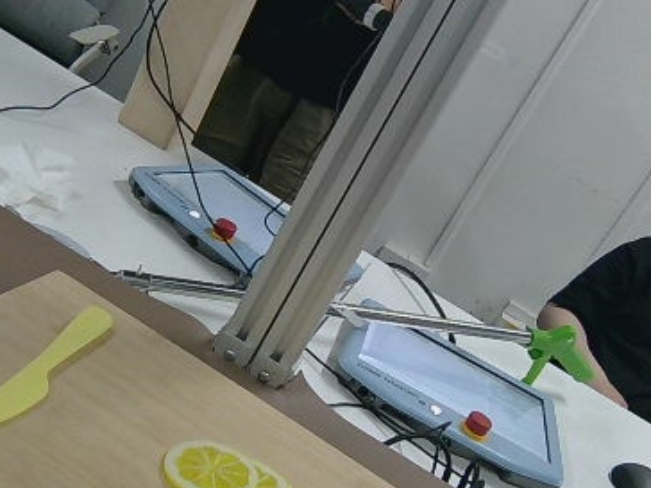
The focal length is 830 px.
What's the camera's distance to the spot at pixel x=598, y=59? approx. 2.36 m
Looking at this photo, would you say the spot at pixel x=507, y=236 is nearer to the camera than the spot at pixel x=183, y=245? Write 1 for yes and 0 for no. 0
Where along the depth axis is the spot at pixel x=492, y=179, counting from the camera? approx. 2.53 m
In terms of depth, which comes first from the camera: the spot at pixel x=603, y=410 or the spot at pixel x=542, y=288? the spot at pixel x=603, y=410
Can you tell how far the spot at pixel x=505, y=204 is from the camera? approx. 2.54 m
